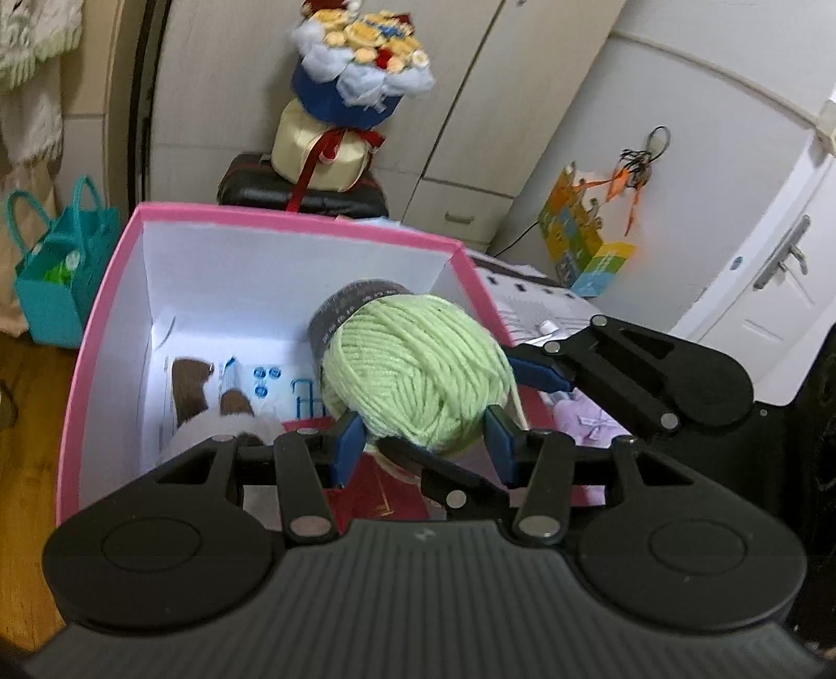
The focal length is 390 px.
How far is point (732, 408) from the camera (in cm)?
11.5
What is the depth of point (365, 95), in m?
0.535
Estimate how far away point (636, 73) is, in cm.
77.5
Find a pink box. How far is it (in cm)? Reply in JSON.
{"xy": [213, 283], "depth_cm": 22.2}
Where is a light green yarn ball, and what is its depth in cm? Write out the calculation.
Pixel: (410, 361)
Opposite edges: (338, 329), (484, 410)
Size in the image = sqrt((484 - 338)**2 + (410 - 329)**2) = 167 px
Actual size ~ 6.7 cm
Depth = focal length * actual size / size in the image = 390 * 6.7 / 167 = 15.6 cm
